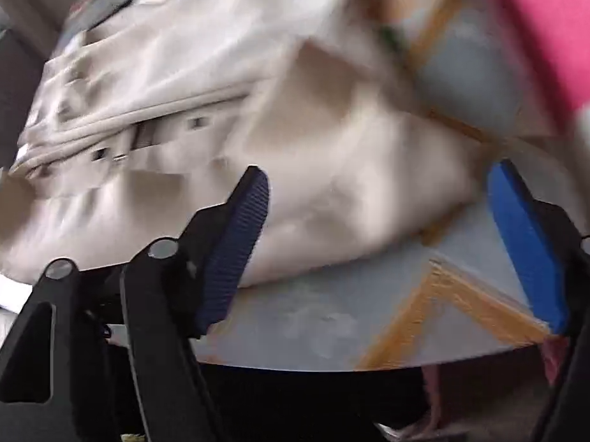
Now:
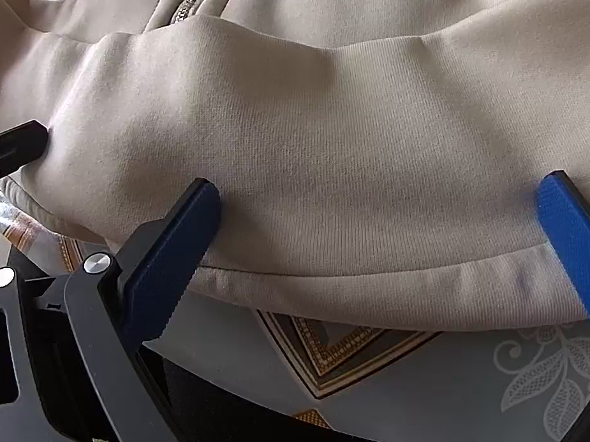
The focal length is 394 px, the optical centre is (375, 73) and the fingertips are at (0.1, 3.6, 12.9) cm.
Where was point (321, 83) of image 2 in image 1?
[176, 192]
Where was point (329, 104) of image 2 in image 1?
[181, 201]
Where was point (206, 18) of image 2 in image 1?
[128, 170]
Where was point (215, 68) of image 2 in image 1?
[132, 195]
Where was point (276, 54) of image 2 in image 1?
[156, 182]
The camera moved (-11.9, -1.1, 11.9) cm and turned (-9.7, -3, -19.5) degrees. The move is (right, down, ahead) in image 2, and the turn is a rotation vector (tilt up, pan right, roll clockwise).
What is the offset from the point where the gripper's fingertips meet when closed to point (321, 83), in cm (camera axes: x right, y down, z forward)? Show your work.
In image 1: (176, 192)
Lens distortion: too large to triangulate
Estimated depth ≈ 13.2 cm
Right of the camera = (x − centre x) × depth ÷ focal length = (321 − 375) × 13.2 ÷ 394 = -1.8 cm
Down from the camera = (y − centre y) × depth ÷ focal length = (83 − 73) × 13.2 ÷ 394 = 0.3 cm
From the fingertips = (right, down, depth) − fingertips = (-1.8, 0.3, 13.2) − (0.1, 3.6, 12.9) = (-1.9, -3.3, 0.3) cm
Is that point where the fingertips would close? no
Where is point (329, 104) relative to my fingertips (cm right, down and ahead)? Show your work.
In image 1: (181, 201)
Lens distortion: too large to triangulate
Estimated depth ≈ 12.7 cm
Right of the camera = (x − centre x) × depth ÷ focal length = (329 − 375) × 12.7 ÷ 394 = -1.5 cm
Down from the camera = (y − centre y) × depth ÷ focal length = (104 − 73) × 12.7 ÷ 394 = 1.0 cm
From the fingertips = (right, down, depth) − fingertips = (-1.5, 1.0, 12.7) − (0.1, 3.6, 12.9) = (-1.6, -2.6, -0.2) cm
Is that point where the fingertips would close? no
